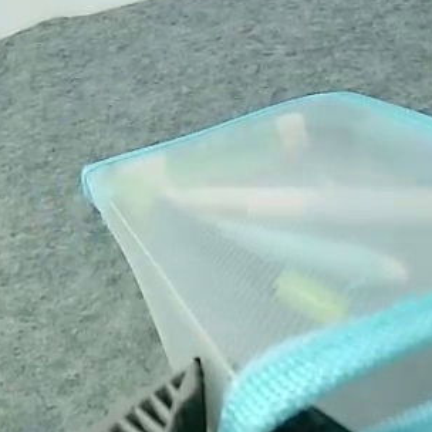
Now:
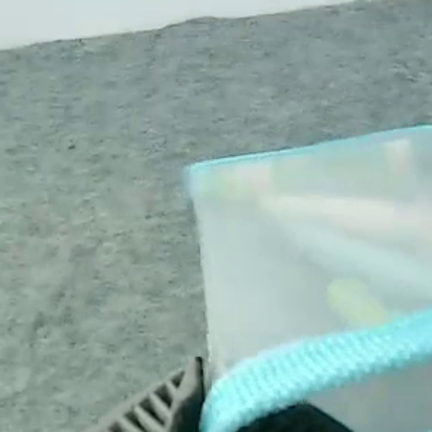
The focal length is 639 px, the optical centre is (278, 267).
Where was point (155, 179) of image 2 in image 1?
[18, 194]
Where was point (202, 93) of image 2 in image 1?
[59, 97]
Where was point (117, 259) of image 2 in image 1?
out of view
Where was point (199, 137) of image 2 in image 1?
[60, 143]
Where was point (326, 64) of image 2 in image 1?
[182, 50]
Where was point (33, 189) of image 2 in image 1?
out of view
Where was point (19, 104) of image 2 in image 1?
out of view
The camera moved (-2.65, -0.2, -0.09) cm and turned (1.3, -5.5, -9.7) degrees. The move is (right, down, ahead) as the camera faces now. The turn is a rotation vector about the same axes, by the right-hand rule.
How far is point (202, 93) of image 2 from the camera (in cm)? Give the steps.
Same point in image 1: (59, 97)
Lens distortion: small
With the camera's turn undone = (59, 97) rotated by (-1.3, 5.5, 9.7) degrees = (156, 88)
Disparity in x = 156 - 202 = -46 px
Pixels from centre = 156 - 278 = -122 px
Depth = (focal length * move right - pixels from centre * move ahead) / disparity = (639 * (-2.65) - (-122) * (-0.09)) / (-46) = (-1693.35 - 10.98) / (-46) = -1704.33 / (-46) = 37.1 cm
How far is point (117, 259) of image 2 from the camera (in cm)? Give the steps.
Same point in image 1: out of view, so can't triangulate
Depth by eye ~ 29.2 cm
